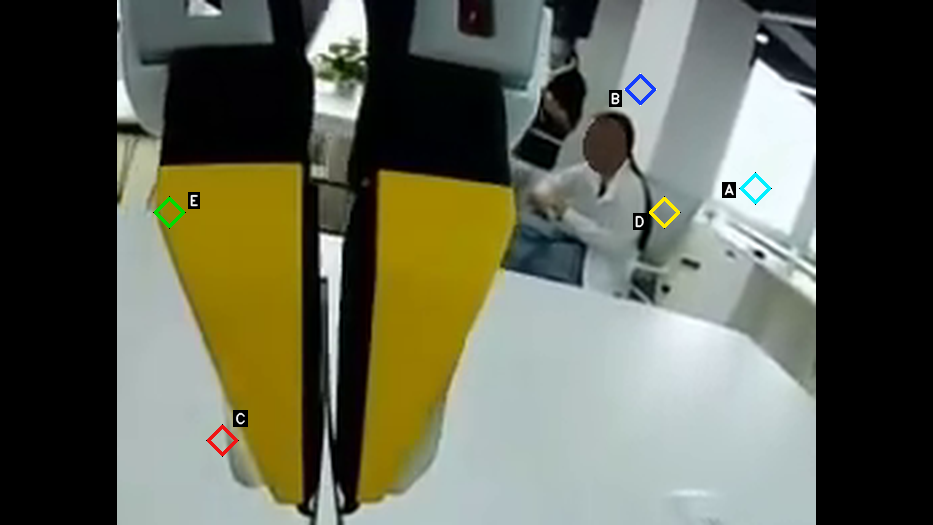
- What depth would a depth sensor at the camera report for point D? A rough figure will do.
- 251 cm
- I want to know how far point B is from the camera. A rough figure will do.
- 421 cm
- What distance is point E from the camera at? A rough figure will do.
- 7 cm
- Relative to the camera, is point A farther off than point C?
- Yes
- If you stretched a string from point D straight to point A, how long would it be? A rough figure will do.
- 300 cm
